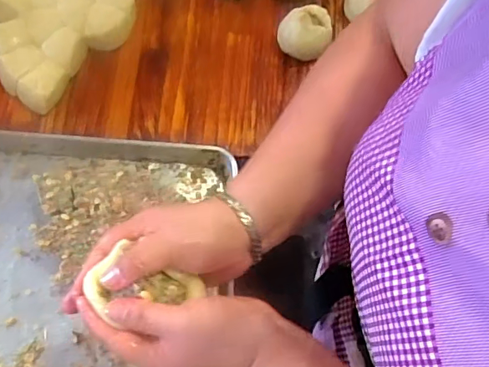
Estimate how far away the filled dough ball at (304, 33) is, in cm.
73.2
